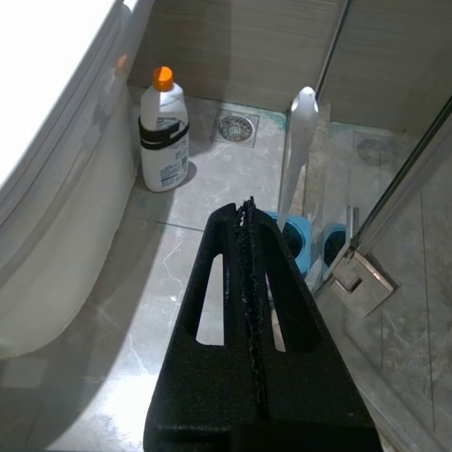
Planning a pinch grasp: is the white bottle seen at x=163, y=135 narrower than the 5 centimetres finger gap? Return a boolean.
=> false
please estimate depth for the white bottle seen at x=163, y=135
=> Roughly 71.0 centimetres.
